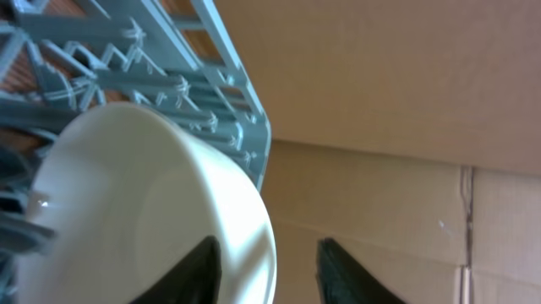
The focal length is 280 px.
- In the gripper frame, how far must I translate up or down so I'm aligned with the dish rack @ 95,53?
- 5.2cm up
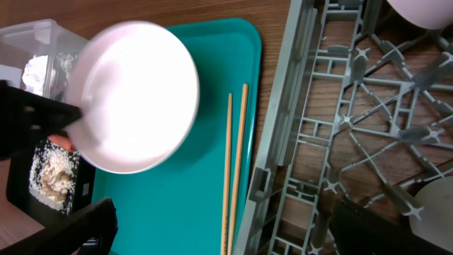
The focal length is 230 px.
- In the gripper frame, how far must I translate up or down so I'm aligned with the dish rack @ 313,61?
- 3.1cm up
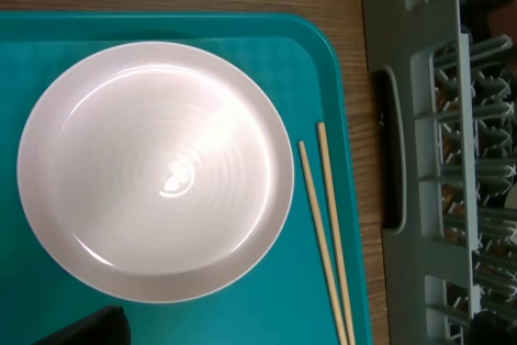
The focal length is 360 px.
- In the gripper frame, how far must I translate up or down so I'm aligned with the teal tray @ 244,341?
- 17.3cm down
